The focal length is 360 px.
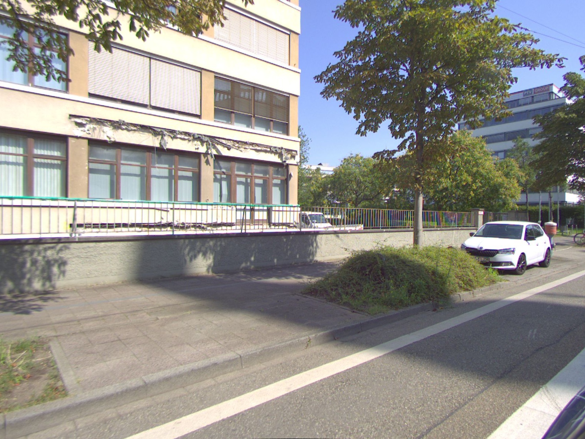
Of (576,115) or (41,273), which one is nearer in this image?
(41,273)

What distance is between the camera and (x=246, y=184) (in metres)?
21.0

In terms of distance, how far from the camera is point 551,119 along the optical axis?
19806 millimetres

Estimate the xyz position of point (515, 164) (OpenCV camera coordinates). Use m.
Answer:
(17.30, -4.10, 27.94)

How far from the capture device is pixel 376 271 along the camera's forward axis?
7011mm

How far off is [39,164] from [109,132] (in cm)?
294

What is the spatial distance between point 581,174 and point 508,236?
17.0 m

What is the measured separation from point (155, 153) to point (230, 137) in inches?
158

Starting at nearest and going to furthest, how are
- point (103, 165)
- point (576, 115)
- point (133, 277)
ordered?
point (133, 277)
point (103, 165)
point (576, 115)

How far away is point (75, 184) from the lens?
15095mm

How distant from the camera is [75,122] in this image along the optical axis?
15035 mm

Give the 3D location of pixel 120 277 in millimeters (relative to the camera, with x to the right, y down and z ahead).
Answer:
(-3670, 1180, 7795)

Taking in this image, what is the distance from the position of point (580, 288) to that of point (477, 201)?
1943 centimetres

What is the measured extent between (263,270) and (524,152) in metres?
32.4

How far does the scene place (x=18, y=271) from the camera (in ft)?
21.9

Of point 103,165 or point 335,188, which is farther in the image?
point 335,188

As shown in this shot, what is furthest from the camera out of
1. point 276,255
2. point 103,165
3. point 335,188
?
point 335,188

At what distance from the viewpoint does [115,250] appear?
304 inches

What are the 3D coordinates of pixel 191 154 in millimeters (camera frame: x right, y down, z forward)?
(-5134, -3174, 18528)

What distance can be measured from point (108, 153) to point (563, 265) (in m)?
18.1

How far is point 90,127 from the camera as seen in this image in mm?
15380

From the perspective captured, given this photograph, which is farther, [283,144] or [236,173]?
[283,144]

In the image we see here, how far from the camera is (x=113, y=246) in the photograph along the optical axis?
7673 mm
